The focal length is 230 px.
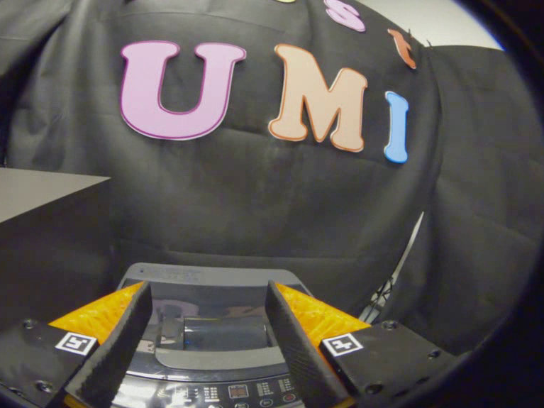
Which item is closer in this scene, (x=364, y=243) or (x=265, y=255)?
(x=265, y=255)

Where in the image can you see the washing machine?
(211, 348)

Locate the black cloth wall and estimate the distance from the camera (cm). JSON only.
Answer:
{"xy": [253, 216], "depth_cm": 55.0}

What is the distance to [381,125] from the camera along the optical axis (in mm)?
622

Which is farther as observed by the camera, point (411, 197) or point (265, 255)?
point (411, 197)

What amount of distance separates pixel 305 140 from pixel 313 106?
10.0 cm

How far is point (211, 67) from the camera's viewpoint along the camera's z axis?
0.413 m

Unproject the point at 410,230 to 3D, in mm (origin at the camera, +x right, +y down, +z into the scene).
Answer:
(562, 123, 807)

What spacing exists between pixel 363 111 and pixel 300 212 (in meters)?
0.378

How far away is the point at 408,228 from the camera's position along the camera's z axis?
0.797m

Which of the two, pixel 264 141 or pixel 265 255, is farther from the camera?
pixel 265 255

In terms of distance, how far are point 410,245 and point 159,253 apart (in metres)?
0.918

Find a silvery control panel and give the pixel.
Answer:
(228, 397)

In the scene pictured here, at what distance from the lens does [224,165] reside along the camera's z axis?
49.5cm

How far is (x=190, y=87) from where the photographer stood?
416 mm

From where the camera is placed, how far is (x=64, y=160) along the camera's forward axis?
35.2 cm

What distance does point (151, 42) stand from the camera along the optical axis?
1.129 ft

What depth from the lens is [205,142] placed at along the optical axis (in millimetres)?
465

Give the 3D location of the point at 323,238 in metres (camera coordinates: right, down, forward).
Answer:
(0.150, 0.111, 0.645)

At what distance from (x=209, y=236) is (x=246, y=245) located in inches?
3.79
